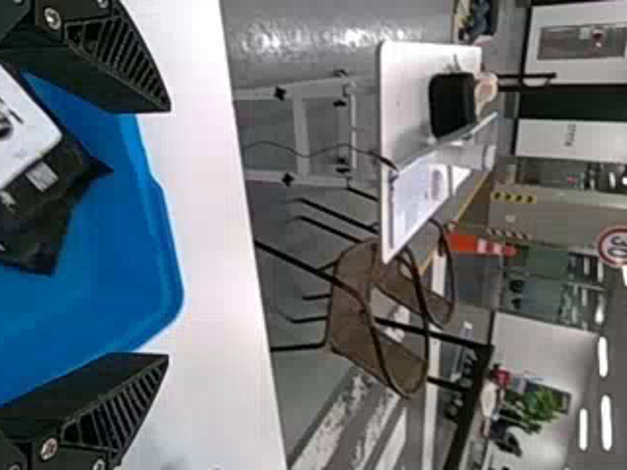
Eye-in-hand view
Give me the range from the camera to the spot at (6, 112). From where the picture was taken, the spot at (6, 112) is about 0.26 m away.
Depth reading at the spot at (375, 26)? Measured from the camera, the spot at (375, 26) is 2.60 m away.
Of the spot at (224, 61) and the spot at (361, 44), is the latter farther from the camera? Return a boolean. True
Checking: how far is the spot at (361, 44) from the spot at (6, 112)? Measured point to point, the spot at (361, 44) and the spot at (6, 112) are 2.49 m apart.
